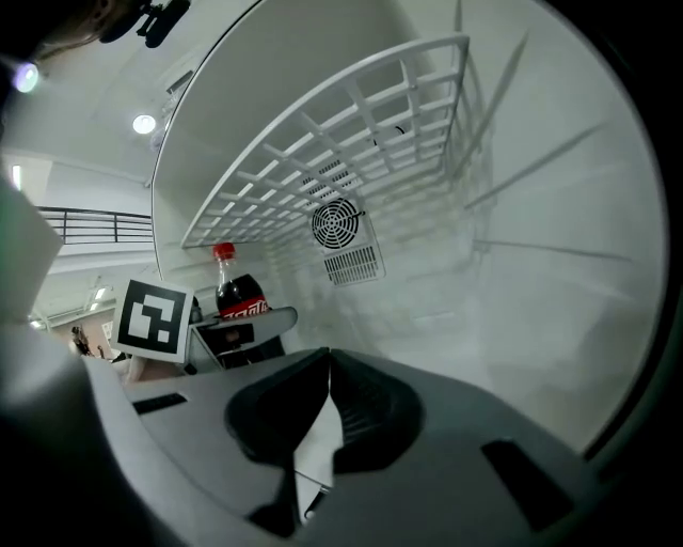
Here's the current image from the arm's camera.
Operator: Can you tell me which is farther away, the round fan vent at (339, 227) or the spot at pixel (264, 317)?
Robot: The round fan vent at (339, 227).
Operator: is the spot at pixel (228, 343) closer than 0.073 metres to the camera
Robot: No.
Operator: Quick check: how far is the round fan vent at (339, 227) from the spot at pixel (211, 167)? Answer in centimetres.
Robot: 22.2 centimetres.
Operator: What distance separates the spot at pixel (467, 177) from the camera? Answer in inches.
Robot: 4.6 inches.
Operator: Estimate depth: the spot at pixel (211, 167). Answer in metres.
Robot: 0.184 metres.
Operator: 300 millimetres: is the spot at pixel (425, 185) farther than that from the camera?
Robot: No.
